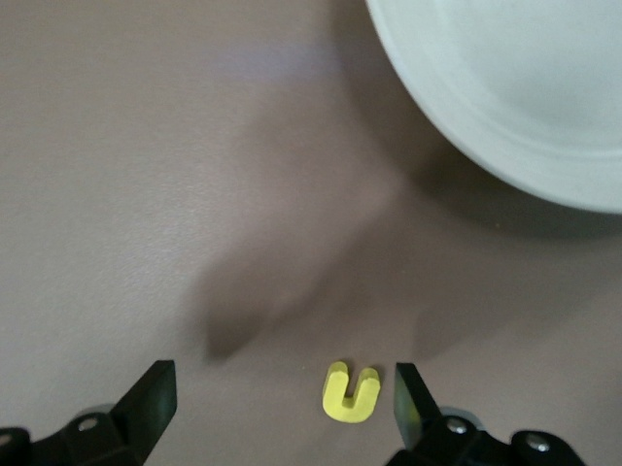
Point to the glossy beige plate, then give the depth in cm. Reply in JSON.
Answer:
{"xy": [457, 126], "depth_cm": 12.4}

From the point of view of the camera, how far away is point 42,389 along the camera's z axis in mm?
174

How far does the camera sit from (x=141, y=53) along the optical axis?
145 millimetres

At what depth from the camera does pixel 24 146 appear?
15.2 centimetres

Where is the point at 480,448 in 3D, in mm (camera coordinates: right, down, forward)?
(44, 57, 99)

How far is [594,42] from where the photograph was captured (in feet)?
0.451

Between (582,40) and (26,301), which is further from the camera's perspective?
(26,301)

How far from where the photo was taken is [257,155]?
0.152m

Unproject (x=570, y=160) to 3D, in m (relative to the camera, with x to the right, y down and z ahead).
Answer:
(0.096, -0.028, 0.139)

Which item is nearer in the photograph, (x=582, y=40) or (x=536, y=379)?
(x=582, y=40)

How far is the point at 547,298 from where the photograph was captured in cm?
16.2

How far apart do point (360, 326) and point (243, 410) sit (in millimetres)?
68

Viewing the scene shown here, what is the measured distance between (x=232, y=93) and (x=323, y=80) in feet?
0.118

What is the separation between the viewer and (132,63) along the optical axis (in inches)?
5.73

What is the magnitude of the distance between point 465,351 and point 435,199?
0.071 m

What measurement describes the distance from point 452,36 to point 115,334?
0.185 m

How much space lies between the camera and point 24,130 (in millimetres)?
151
